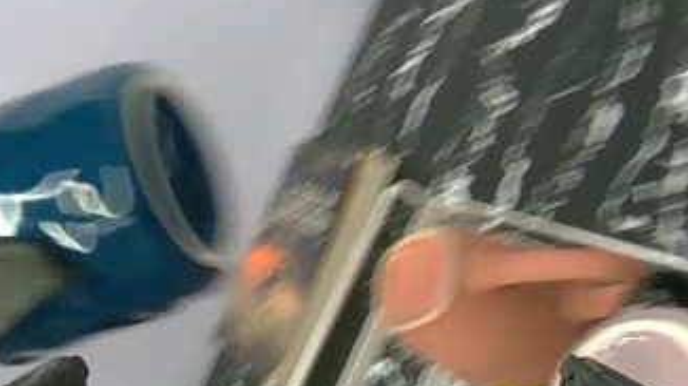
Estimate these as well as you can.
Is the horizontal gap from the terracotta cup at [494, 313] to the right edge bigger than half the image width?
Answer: No.
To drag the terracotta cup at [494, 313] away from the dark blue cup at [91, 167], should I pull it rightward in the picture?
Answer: Yes.
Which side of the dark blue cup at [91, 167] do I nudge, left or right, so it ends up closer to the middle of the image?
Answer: Left.
